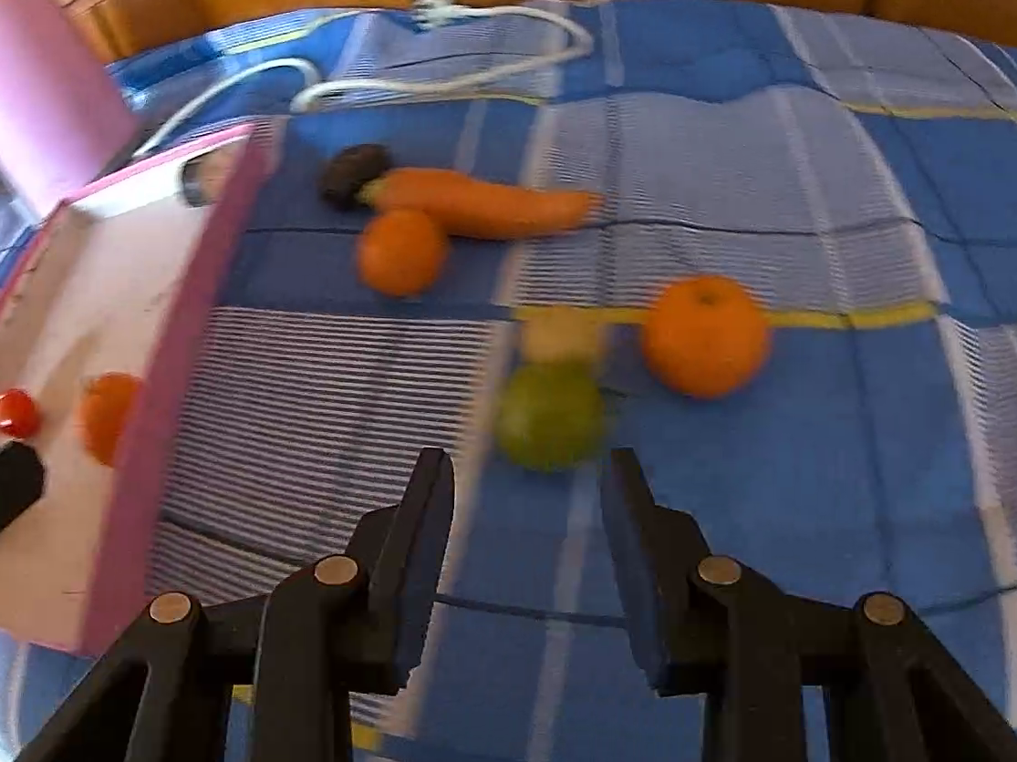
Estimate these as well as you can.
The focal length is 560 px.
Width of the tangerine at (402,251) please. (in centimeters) 3.6 cm.
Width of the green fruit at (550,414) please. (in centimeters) 3.2 cm.
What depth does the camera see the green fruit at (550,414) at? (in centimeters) 15.3 cm.
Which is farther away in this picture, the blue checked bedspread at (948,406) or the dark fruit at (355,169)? The dark fruit.
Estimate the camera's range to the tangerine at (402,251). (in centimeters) 21.5 cm.
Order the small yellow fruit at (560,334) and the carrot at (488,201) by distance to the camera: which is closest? The small yellow fruit.
